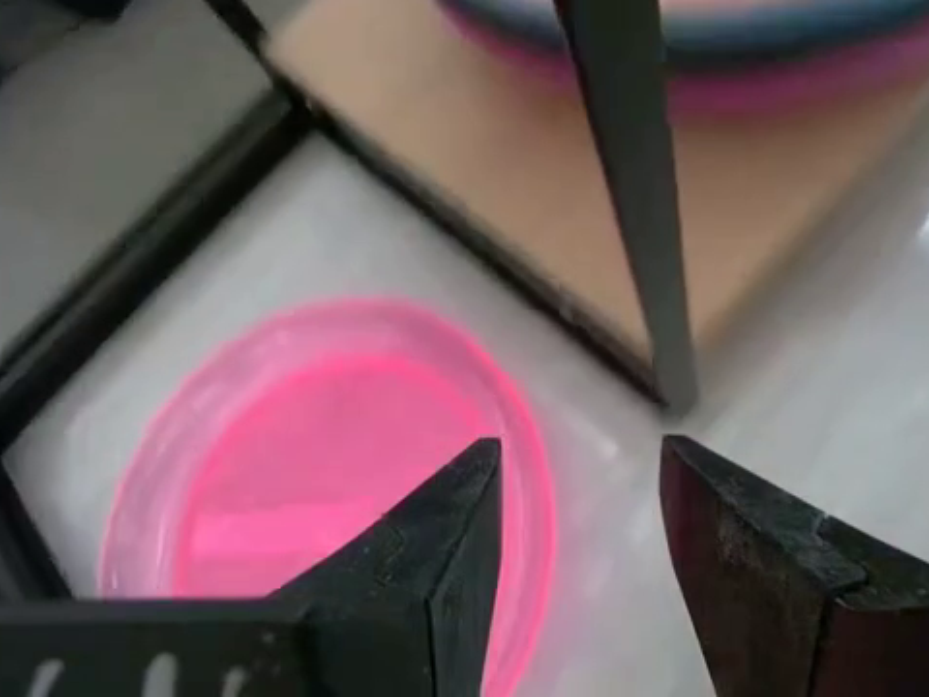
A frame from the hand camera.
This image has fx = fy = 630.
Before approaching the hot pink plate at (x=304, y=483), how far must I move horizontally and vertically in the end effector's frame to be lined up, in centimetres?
9.2 cm left / 6.4 cm down
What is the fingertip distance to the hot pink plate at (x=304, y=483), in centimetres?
14.9 cm
